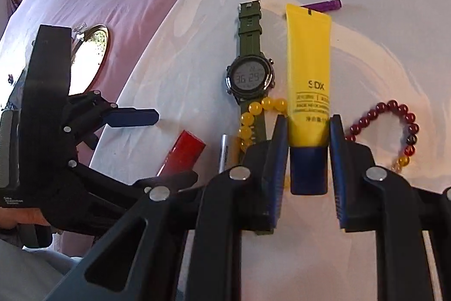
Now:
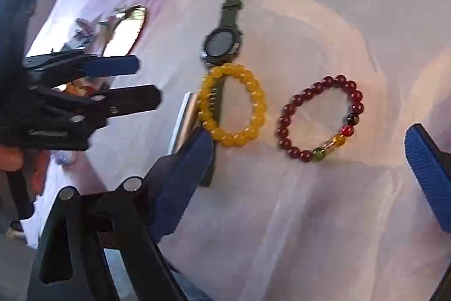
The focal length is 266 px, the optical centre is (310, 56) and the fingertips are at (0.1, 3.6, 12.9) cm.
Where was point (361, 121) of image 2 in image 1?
[418, 140]
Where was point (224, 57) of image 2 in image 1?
[259, 91]
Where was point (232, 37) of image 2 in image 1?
[262, 67]
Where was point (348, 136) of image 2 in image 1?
[410, 156]
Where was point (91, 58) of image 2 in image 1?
[113, 109]
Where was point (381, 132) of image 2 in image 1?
[434, 147]
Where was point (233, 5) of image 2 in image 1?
[252, 30]
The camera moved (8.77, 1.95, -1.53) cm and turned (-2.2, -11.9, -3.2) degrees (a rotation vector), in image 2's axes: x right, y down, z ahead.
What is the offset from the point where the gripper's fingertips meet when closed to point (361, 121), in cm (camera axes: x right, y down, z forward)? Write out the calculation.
Same point in image 1: (418, 140)
Lens distortion: too large to triangulate
Depth by eye ≈ 20.2 cm
Right of the camera ≈ 4.0 cm
Down from the camera ≈ 5.2 cm
From the fingertips = (right, down, depth) - fingertips = (4.0, 5.2, 20.2) - (0.1, 3.6, 12.9) = (3.9, 1.6, 7.3) cm
Between the fingers? no
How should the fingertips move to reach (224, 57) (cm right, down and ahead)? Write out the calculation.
Same point in image 1: (259, 91)
Lens distortion: small
Without the rotation = (259, 91) rotated by (2.2, 11.9, 3.2) degrees = (313, 79)
Shift in x = 313 - 224 = 89 px
Pixels from centre = 313 - 310 = 3 px
Depth = (focal length · move right - pixels from centre · move ahead) / shift = (266 · 8.77 - 3 · (-1.53)) / 89 = (2332.82 - (-4.59)) / 89 = 2337.41 / 89 = 26.3 cm
Right of the camera ≈ -8.8 cm
Down from the camera ≈ 0.2 cm
From the fingertips = (right, down, depth) - fingertips = (-8.8, 0.2, 26.3) - (0.1, 3.6, 12.9) = (-8.9, -3.4, 13.4) cm
Between the fingers? no
